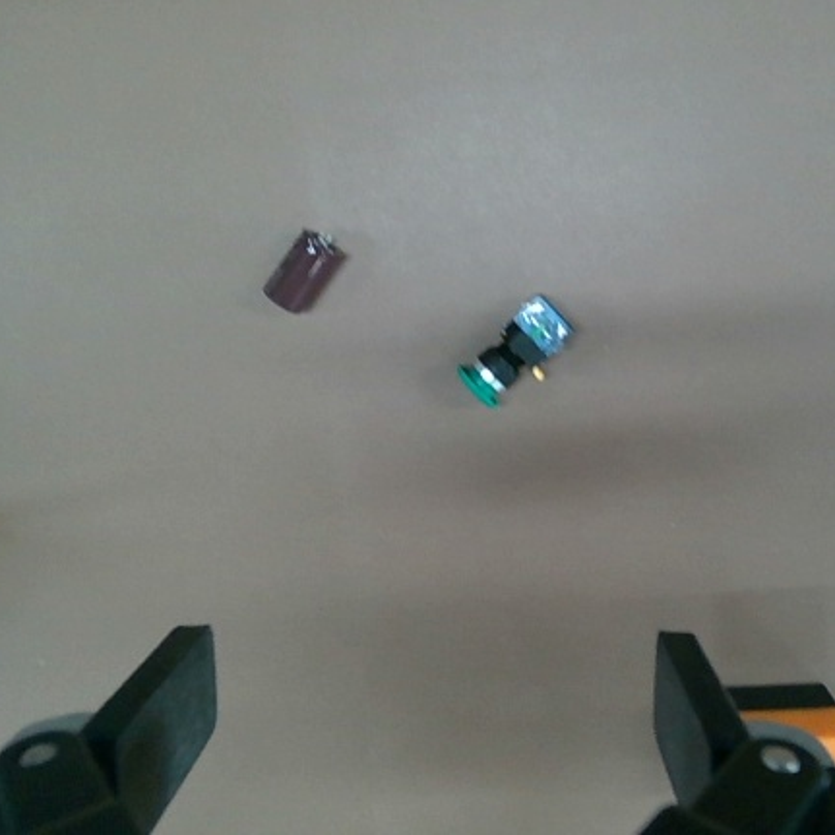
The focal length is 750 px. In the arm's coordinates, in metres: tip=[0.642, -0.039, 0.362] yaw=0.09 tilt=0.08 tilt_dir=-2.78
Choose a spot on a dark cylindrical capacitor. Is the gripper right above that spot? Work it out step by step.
Dark cylindrical capacitor: at (312, 262)
Where the gripper would land: (512, 386)
Error right in the picture ≈ -0.129 m
Error up in the picture ≈ 0.087 m
Picture right, in the arm's axes = (cos(yaw), sin(yaw)) = (cos(0.09), sin(0.09)) = (0.996, 0.090)
Picture up, in the arm's axes = (-sin(yaw), cos(yaw)) = (-0.090, 0.996)
Move = error right × picture right + error up × picture up = -0.129 × (0.996, 0.090) + 0.087 × (-0.090, 0.996) = (-0.136, 0.075) m
New position = tip + move = (0.642, -0.039) + (-0.136, 0.075) = (0.506, 0.036) m
Distance to move = √((-0.136)² + 0.075²) = 0.155 m
Lined up (within 0.02 m)? 0.155 ≥ 0.02, so no
